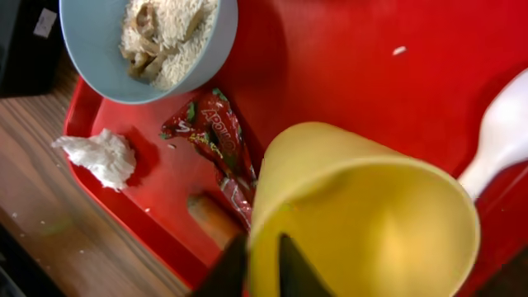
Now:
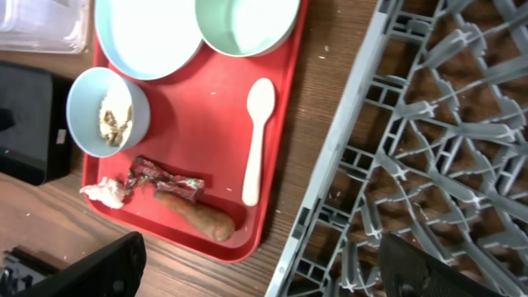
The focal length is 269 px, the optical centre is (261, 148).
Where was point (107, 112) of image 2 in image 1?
[146, 8]
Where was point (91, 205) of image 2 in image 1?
[70, 167]
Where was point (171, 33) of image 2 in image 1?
out of view
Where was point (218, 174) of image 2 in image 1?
hidden
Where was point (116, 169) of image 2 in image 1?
[131, 121]
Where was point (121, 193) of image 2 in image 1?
[127, 169]
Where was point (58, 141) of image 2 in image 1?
[38, 31]
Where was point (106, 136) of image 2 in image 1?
[131, 57]
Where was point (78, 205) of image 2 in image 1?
[51, 150]
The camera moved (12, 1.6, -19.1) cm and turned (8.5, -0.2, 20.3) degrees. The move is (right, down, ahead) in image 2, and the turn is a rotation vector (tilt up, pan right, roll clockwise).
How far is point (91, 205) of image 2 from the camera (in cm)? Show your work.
Match in image 1: (70, 167)
Lens distortion: small
With the camera's turn undone = (70, 167) rotated by (-8.5, 0.2, -20.3) degrees = (90, 275)
Disparity in y = 275 - 205 = 70 px
Pixels from centre = 275 - 148 = 127 px
Depth = (focal length · move down - pixels from centre · move ahead) / disparity = (269 · 1.6 - 127 · (-19.1)) / 70 = (430.4 - (-2425.7)) / 70 = 2856.1 / 70 = 40.8 cm
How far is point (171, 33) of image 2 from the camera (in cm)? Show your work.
Match in image 1: out of view, so can't triangulate
Estimated depth ≈ 36.0 cm
